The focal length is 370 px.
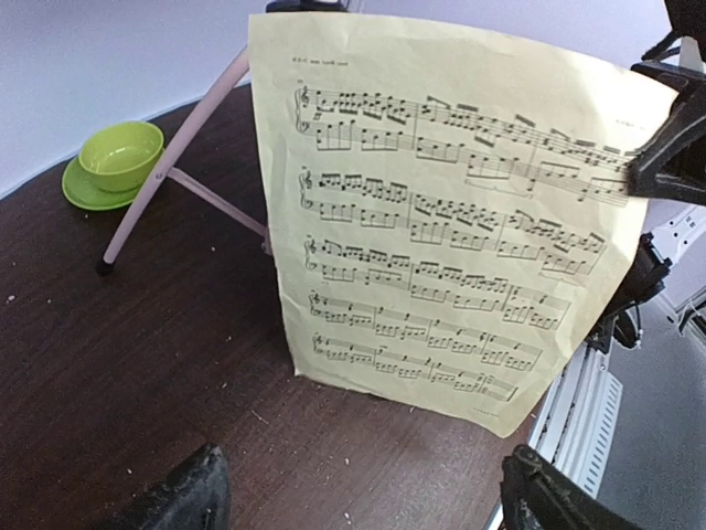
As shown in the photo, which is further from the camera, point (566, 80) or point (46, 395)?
point (46, 395)

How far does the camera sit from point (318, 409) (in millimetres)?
331

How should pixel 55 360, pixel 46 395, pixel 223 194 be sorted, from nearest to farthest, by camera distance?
pixel 46 395 < pixel 55 360 < pixel 223 194

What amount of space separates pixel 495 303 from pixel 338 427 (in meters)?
0.204

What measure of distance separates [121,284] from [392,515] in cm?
35.4

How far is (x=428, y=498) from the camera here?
305 millimetres

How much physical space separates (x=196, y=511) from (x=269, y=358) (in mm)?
278

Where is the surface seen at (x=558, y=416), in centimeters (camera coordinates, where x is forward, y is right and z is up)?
(39.4, 24.2, -17.3)

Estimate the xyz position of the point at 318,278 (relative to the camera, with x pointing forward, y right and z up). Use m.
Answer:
(0.215, -0.026, -0.001)

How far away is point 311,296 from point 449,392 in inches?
4.99

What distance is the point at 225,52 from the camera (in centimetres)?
55.2

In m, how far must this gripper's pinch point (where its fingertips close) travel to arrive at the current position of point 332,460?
0.242

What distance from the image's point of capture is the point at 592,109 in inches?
4.68

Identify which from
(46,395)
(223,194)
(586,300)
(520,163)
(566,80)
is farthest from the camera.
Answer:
(223,194)

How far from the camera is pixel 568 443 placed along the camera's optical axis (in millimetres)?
374

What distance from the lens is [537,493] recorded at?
7.1 centimetres

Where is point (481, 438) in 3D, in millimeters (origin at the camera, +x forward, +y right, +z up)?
(355, 126, -172)

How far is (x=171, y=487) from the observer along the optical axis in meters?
0.066

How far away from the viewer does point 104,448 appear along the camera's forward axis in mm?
247

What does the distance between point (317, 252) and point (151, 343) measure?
22.7cm

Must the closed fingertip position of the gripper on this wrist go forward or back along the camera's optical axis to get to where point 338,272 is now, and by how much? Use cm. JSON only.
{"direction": "forward", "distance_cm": 11.5}

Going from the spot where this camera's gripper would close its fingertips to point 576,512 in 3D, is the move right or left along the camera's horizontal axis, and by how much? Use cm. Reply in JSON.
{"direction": "right", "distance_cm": 4.2}

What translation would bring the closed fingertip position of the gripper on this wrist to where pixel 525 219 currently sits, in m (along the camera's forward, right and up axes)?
(0.068, 0.075, 0.080)

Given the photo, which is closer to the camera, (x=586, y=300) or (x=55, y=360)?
(x=586, y=300)

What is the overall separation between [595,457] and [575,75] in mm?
453

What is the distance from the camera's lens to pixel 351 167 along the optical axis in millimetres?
164

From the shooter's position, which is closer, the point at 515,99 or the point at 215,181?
the point at 515,99
